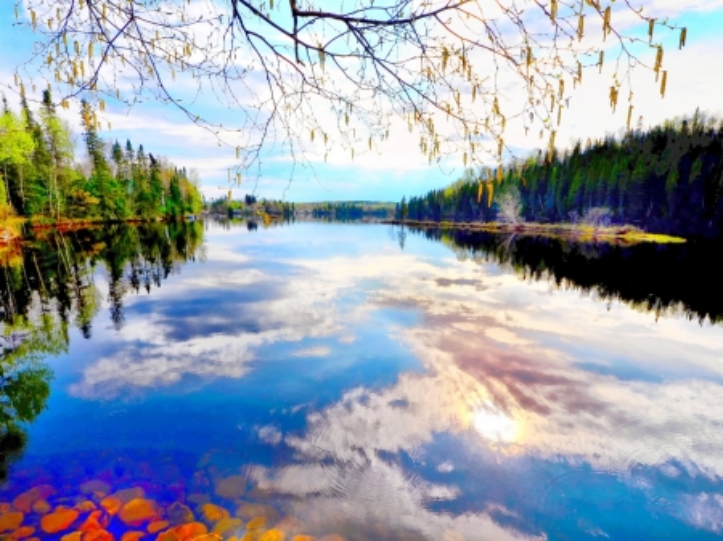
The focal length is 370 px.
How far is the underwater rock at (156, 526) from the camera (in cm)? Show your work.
Endpoints: (147, 531), (167, 521)
Real span ≈ 35.0 cm
Span in pixels = √((167 - 147)² + (531 - 521)²) = 22 px
Depth = focal length × real span / span in pixels = 370 × 35.0 / 22 = 588.6 cm
